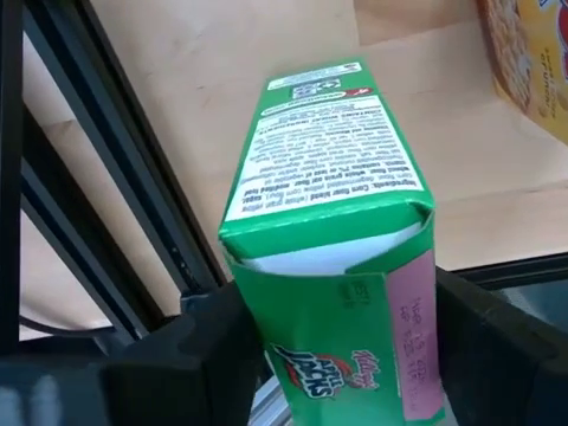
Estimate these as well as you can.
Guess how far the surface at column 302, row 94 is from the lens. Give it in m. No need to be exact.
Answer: 0.13 metres.
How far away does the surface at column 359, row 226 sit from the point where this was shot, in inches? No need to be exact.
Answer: 3 inches.
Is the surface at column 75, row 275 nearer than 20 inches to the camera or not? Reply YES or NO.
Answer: YES.
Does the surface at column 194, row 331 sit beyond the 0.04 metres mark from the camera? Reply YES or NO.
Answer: YES.
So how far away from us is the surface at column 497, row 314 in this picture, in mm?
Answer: 71 millimetres.
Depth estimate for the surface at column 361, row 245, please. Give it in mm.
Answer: 69 millimetres.
